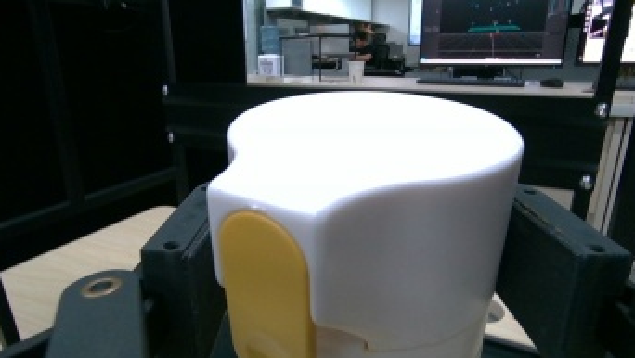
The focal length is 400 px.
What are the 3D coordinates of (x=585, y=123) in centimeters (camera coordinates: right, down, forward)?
(16.0, -3.3, 23.6)

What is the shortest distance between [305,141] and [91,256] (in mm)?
526

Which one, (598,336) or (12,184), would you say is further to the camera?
(12,184)

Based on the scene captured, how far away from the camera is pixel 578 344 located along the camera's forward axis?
70mm

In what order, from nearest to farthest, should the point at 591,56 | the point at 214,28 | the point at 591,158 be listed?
the point at 591,158 < the point at 214,28 < the point at 591,56

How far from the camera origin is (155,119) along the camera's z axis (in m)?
1.370

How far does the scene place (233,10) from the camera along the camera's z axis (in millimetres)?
1271

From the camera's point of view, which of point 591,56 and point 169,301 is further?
point 591,56

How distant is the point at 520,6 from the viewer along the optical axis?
1.691m

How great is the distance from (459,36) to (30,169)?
5.517 ft

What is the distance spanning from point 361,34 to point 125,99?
407.4 centimetres

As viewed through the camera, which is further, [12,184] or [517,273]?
[12,184]

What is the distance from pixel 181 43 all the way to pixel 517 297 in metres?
1.425

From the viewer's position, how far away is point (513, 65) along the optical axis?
1771 millimetres

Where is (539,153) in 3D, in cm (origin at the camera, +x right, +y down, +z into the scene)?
(14.1, -1.7, 25.2)

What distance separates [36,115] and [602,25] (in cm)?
190.8

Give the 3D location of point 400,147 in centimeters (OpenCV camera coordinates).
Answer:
(1.2, -0.5, 6.1)

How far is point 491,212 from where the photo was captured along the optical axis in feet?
0.199

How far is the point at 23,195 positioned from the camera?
1.049 m

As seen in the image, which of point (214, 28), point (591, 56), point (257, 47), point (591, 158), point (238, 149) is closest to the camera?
point (238, 149)

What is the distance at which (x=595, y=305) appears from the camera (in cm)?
6.8

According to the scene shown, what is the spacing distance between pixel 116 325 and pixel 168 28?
14.69 inches

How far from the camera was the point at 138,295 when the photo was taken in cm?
6.8
